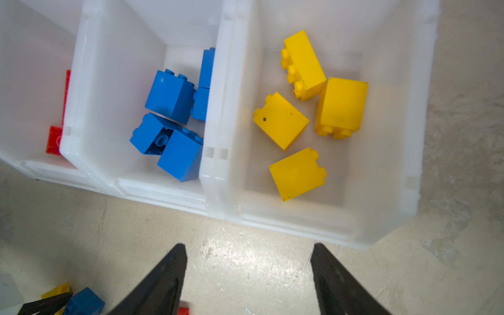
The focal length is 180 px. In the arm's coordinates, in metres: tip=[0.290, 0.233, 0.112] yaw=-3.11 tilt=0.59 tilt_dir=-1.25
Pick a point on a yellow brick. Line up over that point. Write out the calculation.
Yellow brick: at (298, 175)
Where the gripper would land: (260, 224)
Offset right in the picture ≈ 0.033 m
Offset up in the picture ≈ 0.039 m
Picture right, in the arm's axes = (cos(yaw), sin(yaw)) = (cos(-3.11), sin(-3.11)) = (-1.000, -0.032)
Picture up, in the arm's axes = (-sin(yaw), cos(yaw)) = (0.032, -1.000)
Move = offset right × picture right + offset up × picture up = 0.033 × (-1.000, -0.032) + 0.039 × (0.032, -1.000) = (-0.032, -0.040) m
Goal = tip + move = (0.290, 0.233) + (-0.032, -0.040) = (0.258, 0.193) m
Distance to move = √((-0.032)² + (-0.040)²) = 0.051 m
Lined up before moving (within 0.02 m)? 0.051 ≥ 0.02, so no
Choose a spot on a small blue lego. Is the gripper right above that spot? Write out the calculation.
Small blue lego: at (181, 156)
Where the gripper would land: (260, 224)
Offset right in the picture ≈ -0.075 m
Offset up in the picture ≈ 0.056 m
Picture right, in the arm's axes = (cos(yaw), sin(yaw)) = (cos(-3.11), sin(-3.11)) = (-1.000, -0.032)
Picture up, in the arm's axes = (-sin(yaw), cos(yaw)) = (0.032, -1.000)
Move = offset right × picture right + offset up × picture up = -0.075 × (-1.000, -0.032) + 0.056 × (0.032, -1.000) = (0.077, -0.054) m
Goal = tip + move = (0.290, 0.233) + (0.077, -0.054) = (0.367, 0.179) m
Distance to move = √(0.077² + (-0.054)²) = 0.094 m
Lined up (within 0.02 m)? 0.094 ≥ 0.02, so no
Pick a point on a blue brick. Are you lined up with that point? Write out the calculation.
Blue brick: at (170, 101)
Where the gripper would land: (260, 224)
Offset right in the picture ≈ -0.087 m
Offset up in the picture ≈ 0.108 m
Picture right, in the arm's axes = (cos(yaw), sin(yaw)) = (cos(-3.11), sin(-3.11)) = (-1.000, -0.032)
Picture up, in the arm's axes = (-sin(yaw), cos(yaw)) = (0.032, -1.000)
Move = offset right × picture right + offset up × picture up = -0.087 × (-1.000, -0.032) + 0.108 × (0.032, -1.000) = (0.090, -0.105) m
Goal = tip + move = (0.290, 0.233) + (0.090, -0.105) = (0.380, 0.128) m
Distance to move = √(0.090² + (-0.105)²) = 0.138 m
Lined up (within 0.02 m)? 0.138 ≥ 0.02, so no
